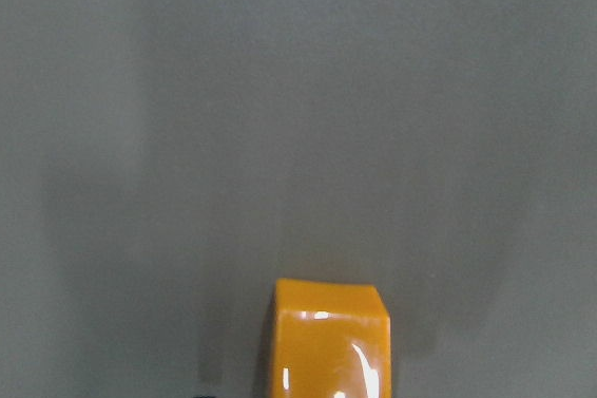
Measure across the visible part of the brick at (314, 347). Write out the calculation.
True span ≈ 3.2 cm
Endpoints: (272, 345), (390, 353)
Span in the image = √((390 − 272)² + (353 − 345)²) = 118 px
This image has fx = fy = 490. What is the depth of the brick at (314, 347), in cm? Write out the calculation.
Depth = focal length × true span ÷ span in the image = 490 × 3.2 ÷ 118 = 13.3 cm
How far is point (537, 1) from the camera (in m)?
0.137
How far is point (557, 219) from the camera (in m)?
0.149
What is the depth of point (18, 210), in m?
0.150
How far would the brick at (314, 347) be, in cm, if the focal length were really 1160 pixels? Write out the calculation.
Depth = focal length × true span ÷ span in the image = 1160 × 3.2 ÷ 118 = 31.5 cm
